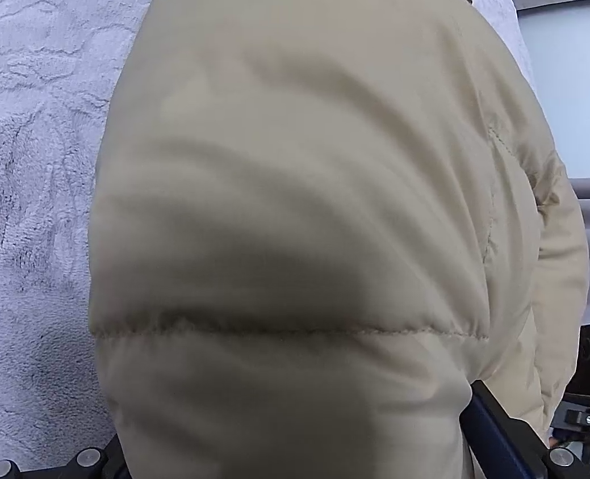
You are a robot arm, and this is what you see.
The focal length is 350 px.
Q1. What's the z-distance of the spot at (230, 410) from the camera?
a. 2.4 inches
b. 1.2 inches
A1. a

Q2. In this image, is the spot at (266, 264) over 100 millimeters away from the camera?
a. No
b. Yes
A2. a

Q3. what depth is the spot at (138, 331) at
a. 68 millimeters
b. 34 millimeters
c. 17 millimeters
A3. a

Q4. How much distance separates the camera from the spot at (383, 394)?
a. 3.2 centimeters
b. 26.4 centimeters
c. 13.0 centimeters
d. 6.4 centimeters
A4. d

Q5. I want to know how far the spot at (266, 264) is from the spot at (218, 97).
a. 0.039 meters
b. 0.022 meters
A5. a

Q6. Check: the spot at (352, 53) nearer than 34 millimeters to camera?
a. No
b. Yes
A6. a

